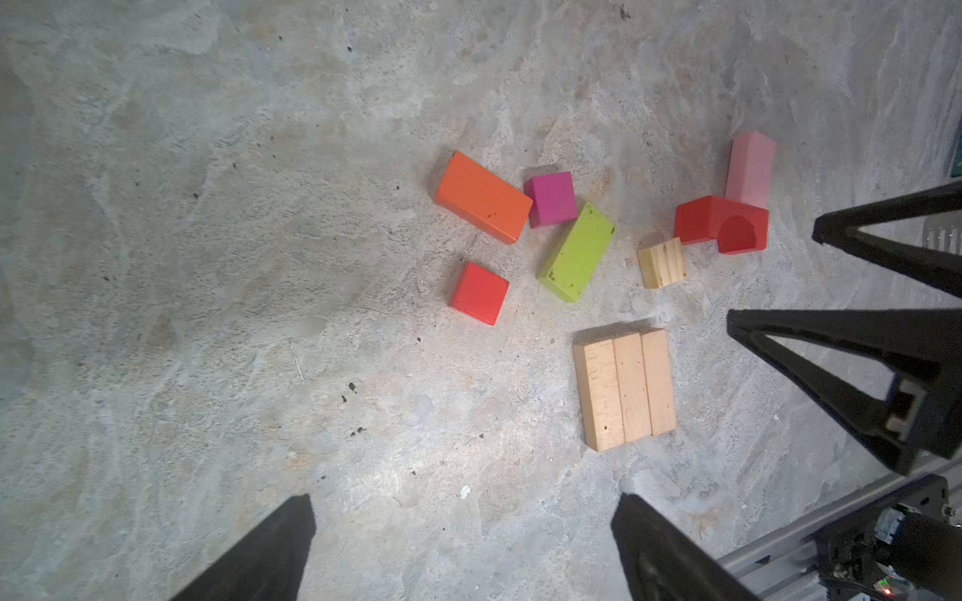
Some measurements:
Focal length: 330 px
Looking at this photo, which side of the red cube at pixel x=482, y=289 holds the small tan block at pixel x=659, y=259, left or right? Right
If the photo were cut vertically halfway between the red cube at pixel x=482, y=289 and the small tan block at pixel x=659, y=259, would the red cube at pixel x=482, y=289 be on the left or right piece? Left
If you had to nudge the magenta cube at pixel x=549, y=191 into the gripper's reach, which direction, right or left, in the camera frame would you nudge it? Left
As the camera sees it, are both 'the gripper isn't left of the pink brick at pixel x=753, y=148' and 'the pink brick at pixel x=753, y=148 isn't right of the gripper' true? No
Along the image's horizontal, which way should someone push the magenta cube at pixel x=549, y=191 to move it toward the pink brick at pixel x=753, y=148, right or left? Right
